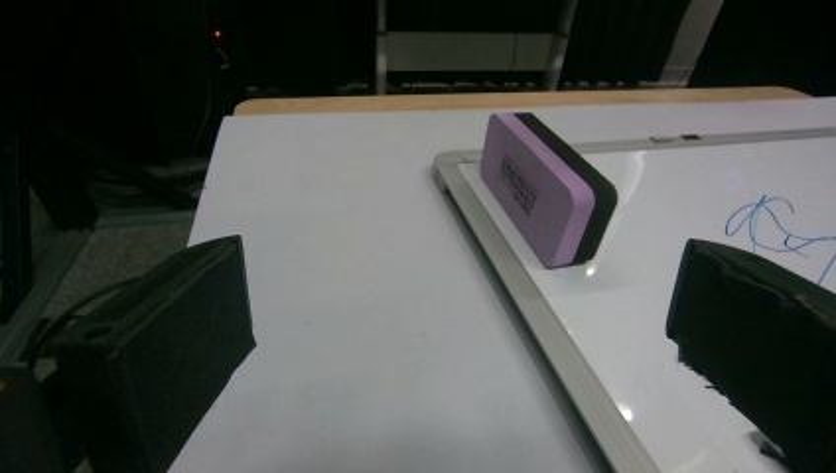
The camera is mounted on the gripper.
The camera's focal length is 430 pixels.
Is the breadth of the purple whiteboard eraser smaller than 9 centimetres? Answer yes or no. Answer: yes
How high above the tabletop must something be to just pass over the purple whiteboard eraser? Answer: Its top is 6.1 centimetres up.
